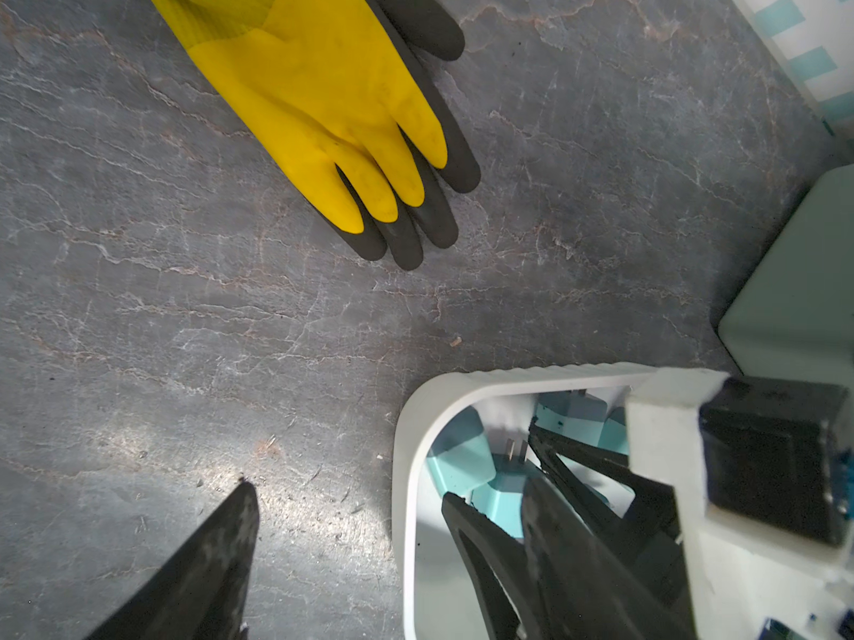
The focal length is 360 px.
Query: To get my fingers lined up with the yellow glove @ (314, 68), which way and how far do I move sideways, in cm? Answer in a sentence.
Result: Compared with the fingertips, the yellow glove @ (314, 68) sits off to the side by 3.6 centimetres left.
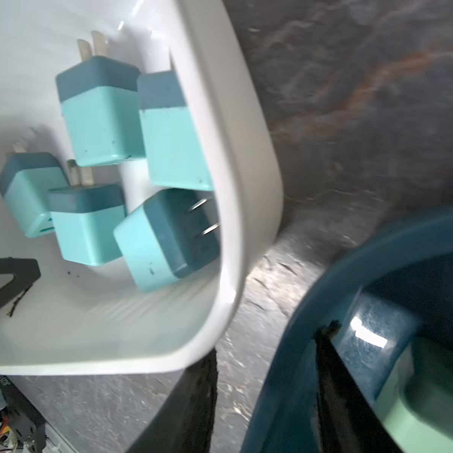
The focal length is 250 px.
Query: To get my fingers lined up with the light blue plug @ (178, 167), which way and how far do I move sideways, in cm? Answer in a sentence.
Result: Compared with the fingertips, the light blue plug @ (178, 167) sits off to the side by 3.7 centimetres left.
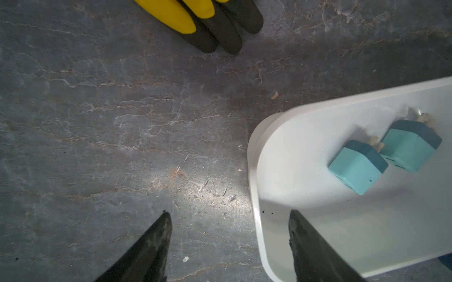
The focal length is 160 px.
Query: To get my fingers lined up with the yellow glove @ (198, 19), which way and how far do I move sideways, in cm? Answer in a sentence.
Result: Compared with the fingertips, the yellow glove @ (198, 19) sits off to the side by 2.6 centimetres left.
